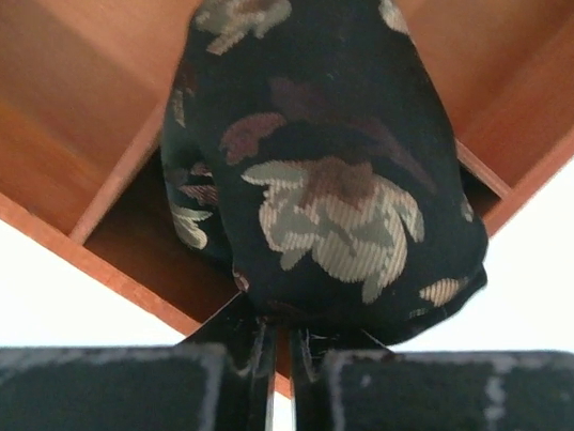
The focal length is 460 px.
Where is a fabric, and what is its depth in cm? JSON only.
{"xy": [321, 206], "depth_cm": 8.7}
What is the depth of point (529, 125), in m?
0.14
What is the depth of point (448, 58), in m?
0.15
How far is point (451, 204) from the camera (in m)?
0.09
